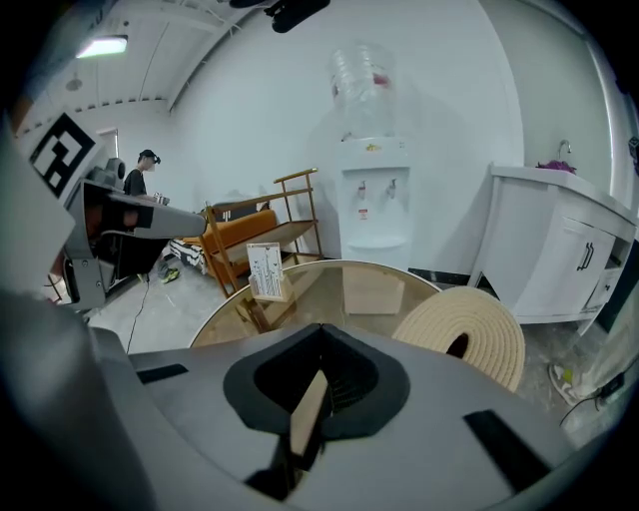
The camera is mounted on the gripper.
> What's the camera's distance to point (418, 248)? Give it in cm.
88.9 cm.
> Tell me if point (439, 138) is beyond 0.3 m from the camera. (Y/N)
Y.
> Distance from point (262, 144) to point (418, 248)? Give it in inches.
58.1 in.
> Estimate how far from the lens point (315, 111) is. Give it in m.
0.805 m.
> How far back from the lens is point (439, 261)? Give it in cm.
85.0 cm.
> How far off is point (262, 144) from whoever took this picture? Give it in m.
1.099 m.
